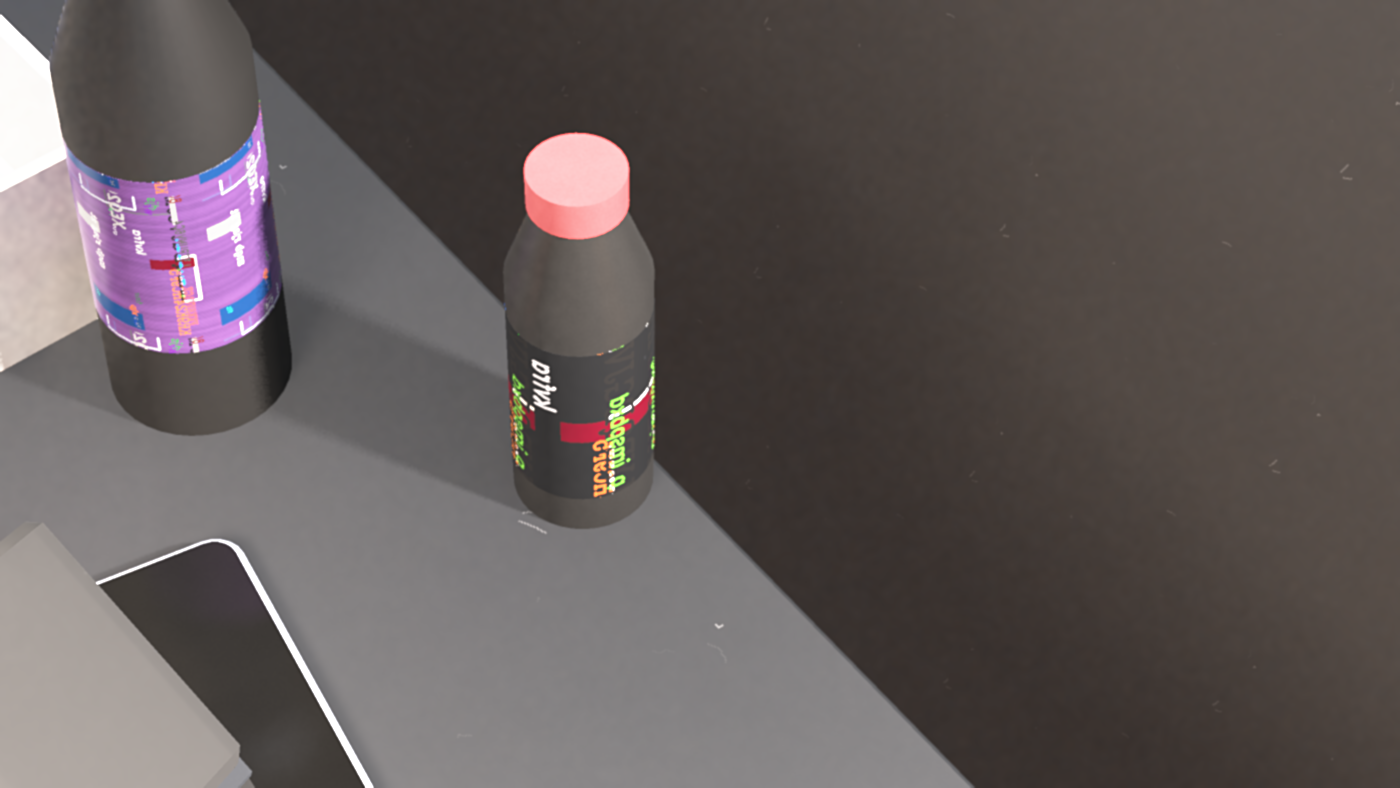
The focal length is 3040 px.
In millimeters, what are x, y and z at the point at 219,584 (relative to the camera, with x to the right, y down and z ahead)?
(-148, 59, 935)

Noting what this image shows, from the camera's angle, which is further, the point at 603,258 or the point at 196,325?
the point at 196,325

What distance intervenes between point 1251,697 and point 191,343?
1.764ft

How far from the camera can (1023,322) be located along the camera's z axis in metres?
1.301

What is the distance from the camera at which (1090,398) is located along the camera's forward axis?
4.215 ft

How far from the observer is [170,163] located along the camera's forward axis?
895mm

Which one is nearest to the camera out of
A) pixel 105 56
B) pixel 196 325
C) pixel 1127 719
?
pixel 105 56

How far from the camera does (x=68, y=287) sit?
1.000 metres

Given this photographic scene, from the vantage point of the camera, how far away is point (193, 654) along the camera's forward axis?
91.7 cm

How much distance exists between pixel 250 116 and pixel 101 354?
0.137m

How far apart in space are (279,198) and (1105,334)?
37.1cm

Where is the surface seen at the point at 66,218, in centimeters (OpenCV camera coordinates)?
(-20.4, -5.7, 98.0)

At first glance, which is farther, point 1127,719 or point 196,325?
point 1127,719

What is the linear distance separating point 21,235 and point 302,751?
0.200 meters

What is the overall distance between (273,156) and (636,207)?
50.4cm

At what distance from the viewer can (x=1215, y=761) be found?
52.72 inches

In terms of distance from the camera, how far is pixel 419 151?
1766 mm

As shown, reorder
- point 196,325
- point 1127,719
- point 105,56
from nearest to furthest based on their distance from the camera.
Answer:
point 105,56 < point 196,325 < point 1127,719

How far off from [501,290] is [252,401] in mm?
780

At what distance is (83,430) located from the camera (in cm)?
98.7

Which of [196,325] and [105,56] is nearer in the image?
[105,56]

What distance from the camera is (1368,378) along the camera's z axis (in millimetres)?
1119

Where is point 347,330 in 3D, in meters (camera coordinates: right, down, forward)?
(-0.118, -0.021, 1.017)
